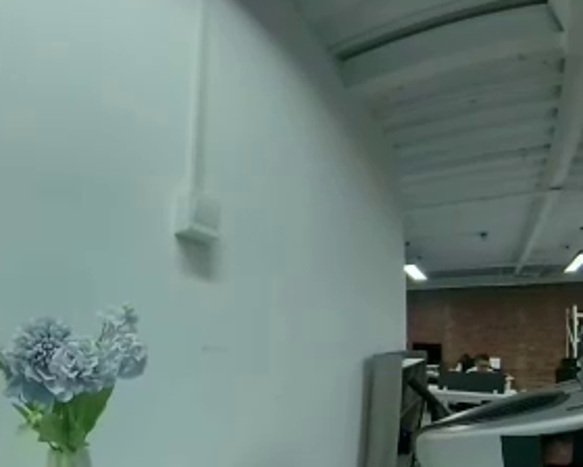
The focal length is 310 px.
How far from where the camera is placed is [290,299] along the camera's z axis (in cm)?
91.7

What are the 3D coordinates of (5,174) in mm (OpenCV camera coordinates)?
(-399, -118, 360)

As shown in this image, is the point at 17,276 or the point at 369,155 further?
the point at 369,155

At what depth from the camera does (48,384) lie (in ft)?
0.657

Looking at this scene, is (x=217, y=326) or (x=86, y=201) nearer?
(x=86, y=201)

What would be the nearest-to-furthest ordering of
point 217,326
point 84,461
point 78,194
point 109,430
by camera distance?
point 84,461 → point 109,430 → point 78,194 → point 217,326

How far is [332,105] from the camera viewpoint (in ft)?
5.136

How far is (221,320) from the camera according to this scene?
26.07 inches

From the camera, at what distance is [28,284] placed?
350mm

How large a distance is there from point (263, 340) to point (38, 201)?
0.592 m

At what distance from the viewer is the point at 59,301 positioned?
381 mm

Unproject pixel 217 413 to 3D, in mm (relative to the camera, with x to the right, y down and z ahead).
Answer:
(-152, 381, 582)

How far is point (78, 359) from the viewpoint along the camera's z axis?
7.34 inches

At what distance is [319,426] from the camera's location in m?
0.944

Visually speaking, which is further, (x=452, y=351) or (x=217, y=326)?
(x=452, y=351)

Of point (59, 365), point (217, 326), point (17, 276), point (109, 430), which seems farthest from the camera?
point (217, 326)

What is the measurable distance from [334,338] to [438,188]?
8.193 feet

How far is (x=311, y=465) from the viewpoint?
0.857m

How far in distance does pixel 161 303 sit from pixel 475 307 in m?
5.746

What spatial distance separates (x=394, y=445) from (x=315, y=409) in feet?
1.880

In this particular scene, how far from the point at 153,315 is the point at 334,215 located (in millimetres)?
917

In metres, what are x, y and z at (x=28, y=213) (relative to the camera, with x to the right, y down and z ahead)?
(-0.374, -0.055, 0.376)

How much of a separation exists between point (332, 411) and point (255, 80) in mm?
1149
